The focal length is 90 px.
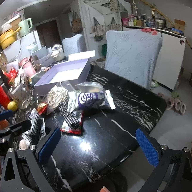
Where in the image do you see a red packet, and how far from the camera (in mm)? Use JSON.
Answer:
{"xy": [73, 128], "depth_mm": 202}

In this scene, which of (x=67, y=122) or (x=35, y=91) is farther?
(x=35, y=91)

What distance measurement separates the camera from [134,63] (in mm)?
529

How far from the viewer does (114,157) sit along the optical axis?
0.503ft

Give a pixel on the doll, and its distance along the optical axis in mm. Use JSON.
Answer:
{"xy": [35, 124], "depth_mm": 182}

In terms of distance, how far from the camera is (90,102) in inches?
9.06

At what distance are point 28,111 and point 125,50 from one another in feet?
2.202

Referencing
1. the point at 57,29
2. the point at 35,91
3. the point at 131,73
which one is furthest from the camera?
the point at 57,29

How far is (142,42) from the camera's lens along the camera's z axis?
45.4 centimetres

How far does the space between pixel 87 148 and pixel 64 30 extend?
388.8 cm

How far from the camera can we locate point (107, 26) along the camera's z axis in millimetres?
1890

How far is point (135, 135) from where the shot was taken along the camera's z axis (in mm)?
183

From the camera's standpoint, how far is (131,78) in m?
0.565

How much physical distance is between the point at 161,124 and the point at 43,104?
3.902 feet

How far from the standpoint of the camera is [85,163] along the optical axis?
0.151 metres

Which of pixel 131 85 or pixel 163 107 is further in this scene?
pixel 131 85

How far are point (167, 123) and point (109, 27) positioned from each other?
2502mm

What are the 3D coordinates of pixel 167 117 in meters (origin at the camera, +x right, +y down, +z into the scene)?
(0.949, 0.273, 0.904)

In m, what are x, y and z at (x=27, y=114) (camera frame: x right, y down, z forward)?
(-0.280, 0.072, 0.289)
